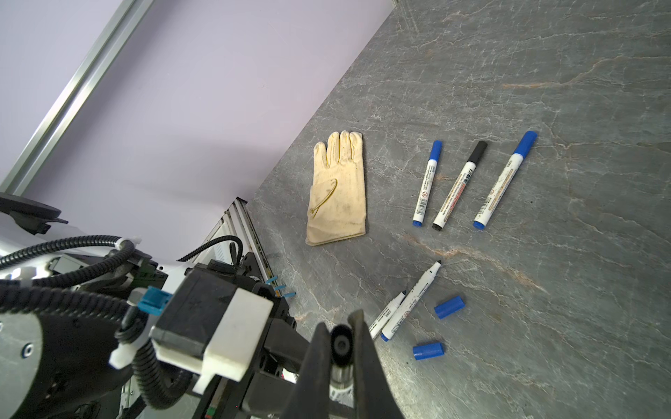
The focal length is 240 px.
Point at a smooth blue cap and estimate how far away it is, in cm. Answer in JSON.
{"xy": [529, 137], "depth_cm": 30.4}
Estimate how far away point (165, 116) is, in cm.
53.1
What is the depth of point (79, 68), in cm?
41.9
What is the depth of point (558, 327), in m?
0.233
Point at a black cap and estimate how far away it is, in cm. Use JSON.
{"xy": [481, 146], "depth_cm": 33.7}
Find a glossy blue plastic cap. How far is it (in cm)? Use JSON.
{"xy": [455, 304], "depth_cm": 27.9}
